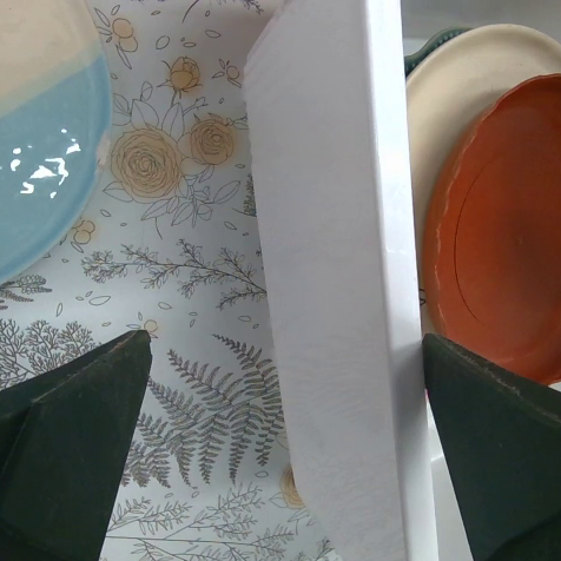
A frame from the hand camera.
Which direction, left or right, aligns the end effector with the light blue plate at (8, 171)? left
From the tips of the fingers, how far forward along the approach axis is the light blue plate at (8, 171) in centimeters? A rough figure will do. about 11 cm
